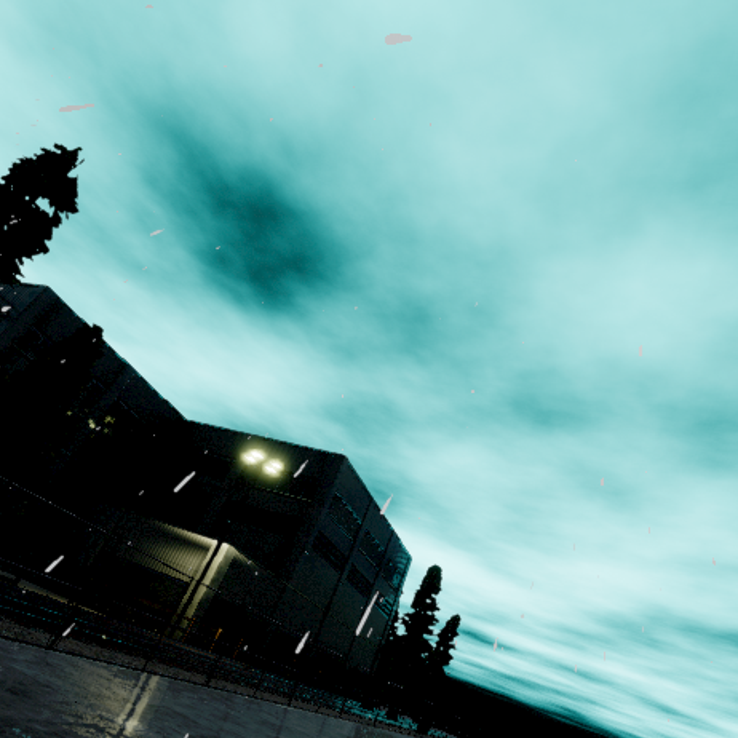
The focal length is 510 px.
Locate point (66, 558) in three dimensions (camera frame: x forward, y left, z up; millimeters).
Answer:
(31226, 17721, -11496)

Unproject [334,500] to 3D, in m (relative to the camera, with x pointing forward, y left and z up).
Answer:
(39.49, 2.50, -10.58)

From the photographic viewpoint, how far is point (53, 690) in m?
6.11

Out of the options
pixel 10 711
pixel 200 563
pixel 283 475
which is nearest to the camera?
pixel 10 711

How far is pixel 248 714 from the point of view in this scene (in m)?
10.5

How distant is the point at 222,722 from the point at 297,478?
31495 mm

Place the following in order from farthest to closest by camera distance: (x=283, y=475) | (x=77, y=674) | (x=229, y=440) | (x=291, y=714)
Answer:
(x=229, y=440) → (x=283, y=475) → (x=291, y=714) → (x=77, y=674)

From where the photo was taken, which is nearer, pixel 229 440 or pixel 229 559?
pixel 229 559

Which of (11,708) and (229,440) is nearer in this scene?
(11,708)

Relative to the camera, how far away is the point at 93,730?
16.8 ft

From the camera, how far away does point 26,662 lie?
23.4 feet

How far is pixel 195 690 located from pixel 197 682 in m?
2.30

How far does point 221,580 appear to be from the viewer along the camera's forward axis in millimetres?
28130

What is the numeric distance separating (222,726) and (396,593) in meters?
51.0

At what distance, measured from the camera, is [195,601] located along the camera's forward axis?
26801 millimetres

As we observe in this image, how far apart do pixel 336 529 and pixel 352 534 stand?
3.56 metres

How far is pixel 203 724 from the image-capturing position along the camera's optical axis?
300 inches

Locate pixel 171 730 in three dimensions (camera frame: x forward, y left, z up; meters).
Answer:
(6.41, 2.44, -4.58)

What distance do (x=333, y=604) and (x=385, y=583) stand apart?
12196 mm

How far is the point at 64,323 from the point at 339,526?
2420cm

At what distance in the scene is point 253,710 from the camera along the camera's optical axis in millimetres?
11632

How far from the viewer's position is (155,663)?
1277 centimetres
